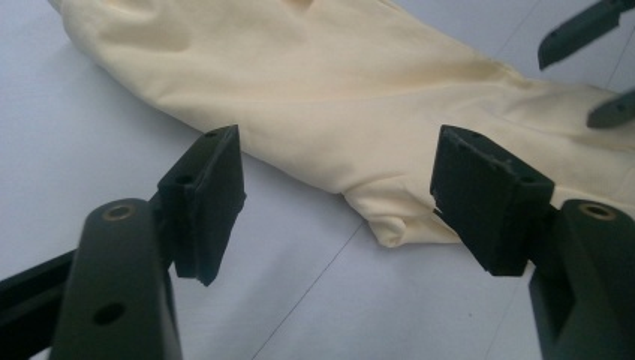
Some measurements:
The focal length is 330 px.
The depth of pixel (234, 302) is sixteen centimetres.
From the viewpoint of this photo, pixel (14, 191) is seventeen centimetres away.
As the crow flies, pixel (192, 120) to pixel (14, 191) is ten centimetres.
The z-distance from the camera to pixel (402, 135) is twenty centimetres.
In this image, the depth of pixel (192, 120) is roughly nineteen centimetres.
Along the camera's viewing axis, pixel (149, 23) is nineteen centimetres out.
